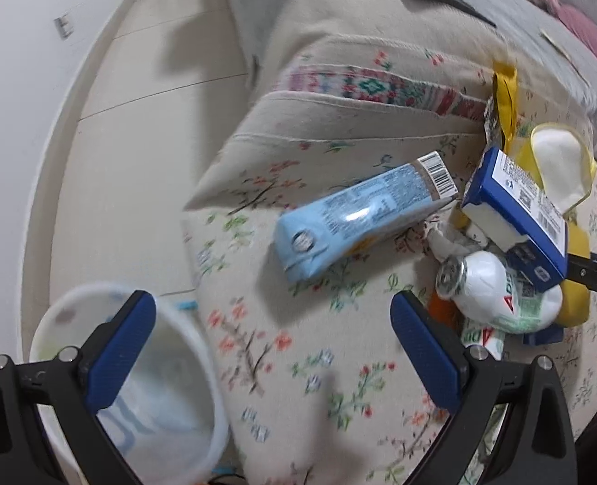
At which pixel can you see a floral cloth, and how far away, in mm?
(321, 366), 166 mm

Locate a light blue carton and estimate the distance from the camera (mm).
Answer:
[356,214], 143 mm

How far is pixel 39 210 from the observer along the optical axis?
1.472 ft

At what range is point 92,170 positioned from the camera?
56.6 cm

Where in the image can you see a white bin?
(165, 393)

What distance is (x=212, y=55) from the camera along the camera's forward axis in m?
0.741

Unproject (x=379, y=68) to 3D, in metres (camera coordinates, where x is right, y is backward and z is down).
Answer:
(0.052, -0.143, -0.103)

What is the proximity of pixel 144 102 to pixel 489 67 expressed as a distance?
0.829 meters

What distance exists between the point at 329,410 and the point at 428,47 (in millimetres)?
246

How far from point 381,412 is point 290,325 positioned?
88 millimetres

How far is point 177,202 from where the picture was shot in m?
0.551

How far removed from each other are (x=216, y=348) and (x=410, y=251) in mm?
150

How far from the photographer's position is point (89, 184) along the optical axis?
551 millimetres

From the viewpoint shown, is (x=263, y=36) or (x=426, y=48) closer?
(x=426, y=48)

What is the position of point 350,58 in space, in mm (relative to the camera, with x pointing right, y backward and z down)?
(33, -140, -108)

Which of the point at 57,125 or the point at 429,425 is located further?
the point at 57,125

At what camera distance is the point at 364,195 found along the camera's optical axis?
0.148 meters

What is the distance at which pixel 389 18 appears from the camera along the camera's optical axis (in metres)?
0.136

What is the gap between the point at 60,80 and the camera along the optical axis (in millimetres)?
507

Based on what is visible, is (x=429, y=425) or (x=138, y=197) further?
(x=138, y=197)
